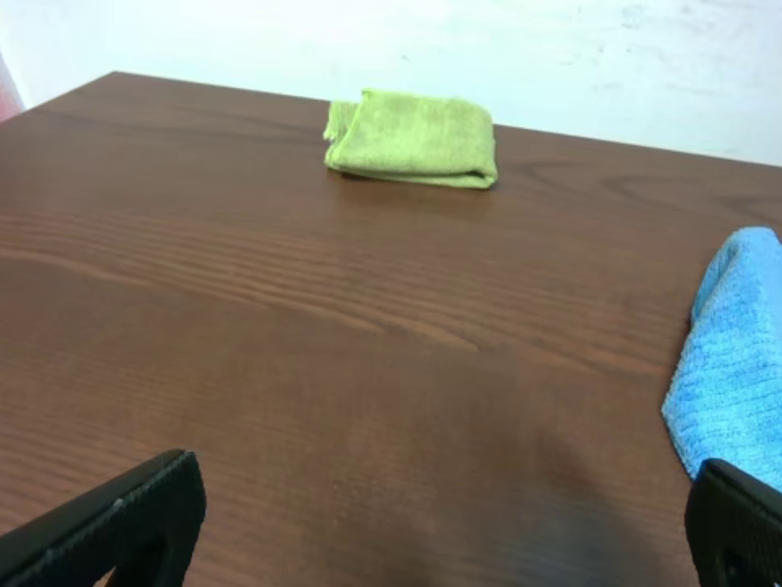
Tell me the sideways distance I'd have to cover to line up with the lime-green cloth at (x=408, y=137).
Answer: 3.0 centimetres left.
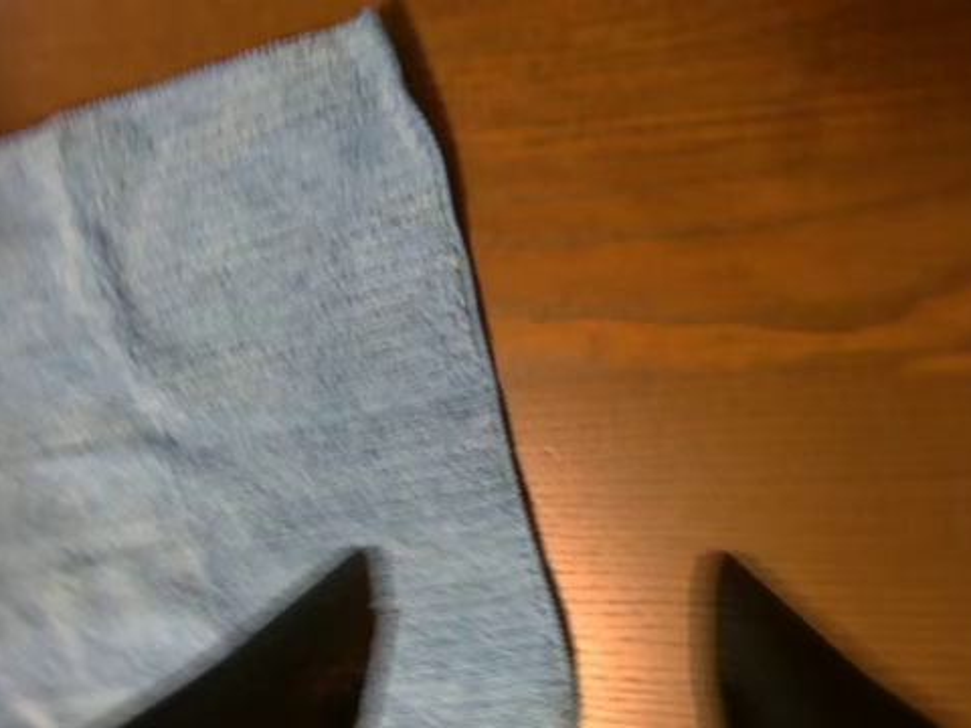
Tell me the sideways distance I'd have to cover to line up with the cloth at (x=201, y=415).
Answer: 14.0 centimetres left.
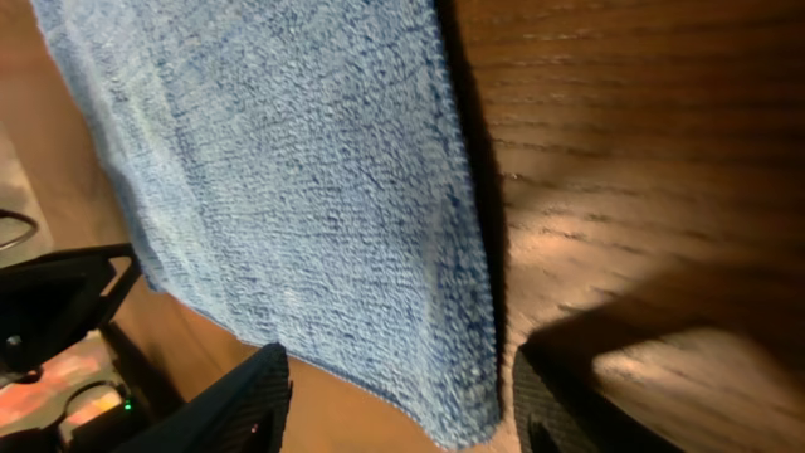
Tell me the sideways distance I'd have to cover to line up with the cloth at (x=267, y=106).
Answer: 4.2 centimetres left.
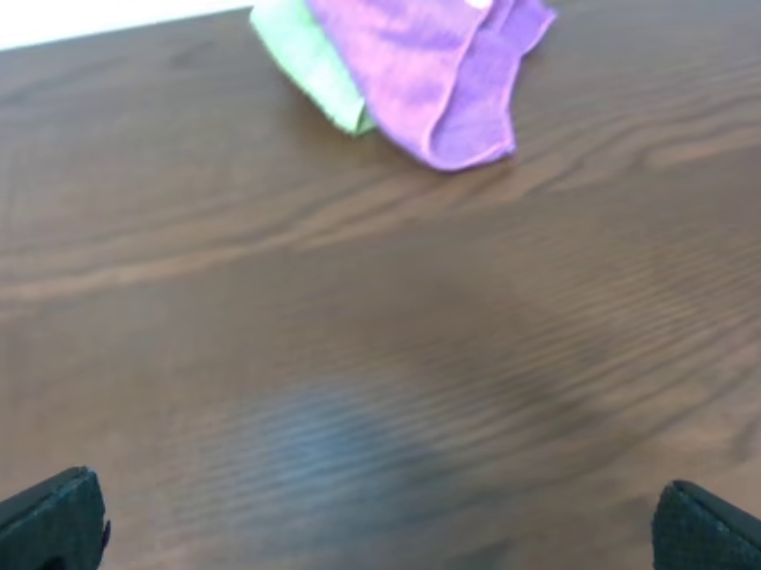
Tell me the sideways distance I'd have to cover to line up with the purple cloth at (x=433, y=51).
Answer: 3.5 centimetres right.
